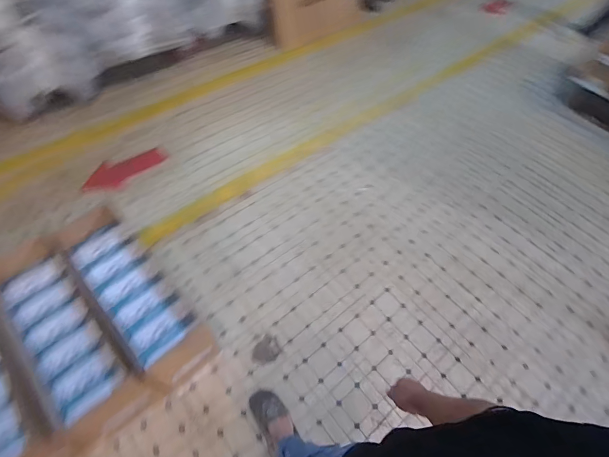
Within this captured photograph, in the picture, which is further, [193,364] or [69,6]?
[69,6]

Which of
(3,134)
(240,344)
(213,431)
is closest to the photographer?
(213,431)

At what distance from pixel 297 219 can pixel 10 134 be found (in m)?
1.713

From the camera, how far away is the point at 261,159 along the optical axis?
2.415 m

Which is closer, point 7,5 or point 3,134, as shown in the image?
point 7,5

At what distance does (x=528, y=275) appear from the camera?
1.632 metres

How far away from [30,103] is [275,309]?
1.837 m

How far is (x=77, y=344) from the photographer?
1151 millimetres

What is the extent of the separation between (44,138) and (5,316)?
4.503 feet

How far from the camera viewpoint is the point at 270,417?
4.026ft

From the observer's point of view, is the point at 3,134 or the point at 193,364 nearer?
the point at 193,364

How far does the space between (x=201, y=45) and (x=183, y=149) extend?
773 mm

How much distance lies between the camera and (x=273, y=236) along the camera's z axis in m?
1.713

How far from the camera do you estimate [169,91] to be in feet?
7.770

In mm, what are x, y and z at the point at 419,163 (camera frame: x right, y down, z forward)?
(689, -390, 2005)

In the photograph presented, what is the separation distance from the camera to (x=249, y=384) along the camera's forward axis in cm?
133.3

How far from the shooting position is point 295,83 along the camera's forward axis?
93.12 inches

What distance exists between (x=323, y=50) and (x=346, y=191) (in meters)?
1.085

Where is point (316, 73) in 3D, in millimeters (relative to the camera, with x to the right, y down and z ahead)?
(85, -1070, 2312)

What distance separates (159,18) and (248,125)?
87.1cm

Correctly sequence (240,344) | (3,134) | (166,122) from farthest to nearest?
(166,122), (3,134), (240,344)

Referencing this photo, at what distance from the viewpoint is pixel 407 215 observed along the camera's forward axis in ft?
6.021

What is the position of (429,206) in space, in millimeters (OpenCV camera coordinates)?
(692, -122, 1857)
